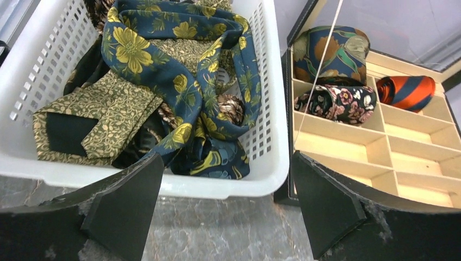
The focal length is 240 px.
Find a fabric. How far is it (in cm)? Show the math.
Location: (405, 92)
Endpoints: (406, 76), (406, 109)
Size in pixels = 109 − 76 = 33 px
True size ≈ 5.5 cm
Distance = focal length × true size / size in pixels = 240 × 5.5 / 33 = 40.0 cm
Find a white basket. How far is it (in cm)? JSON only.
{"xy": [56, 38], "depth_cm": 24.7}
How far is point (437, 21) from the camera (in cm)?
40.4
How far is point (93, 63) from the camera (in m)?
0.294
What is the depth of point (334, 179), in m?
0.097
